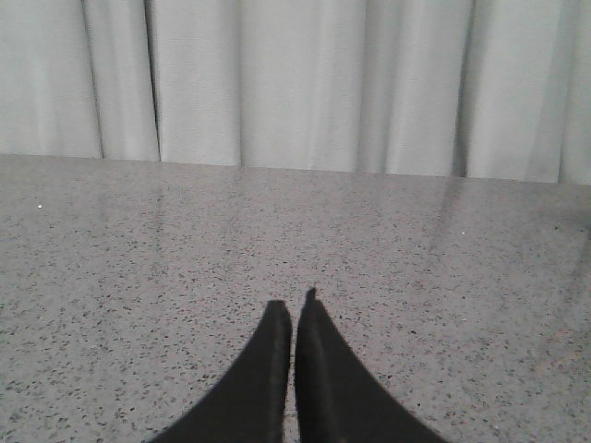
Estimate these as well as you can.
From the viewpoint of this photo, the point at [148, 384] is 23.1 cm away.
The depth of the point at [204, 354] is 25.4 cm.
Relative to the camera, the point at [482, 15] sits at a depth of 57.9 cm.
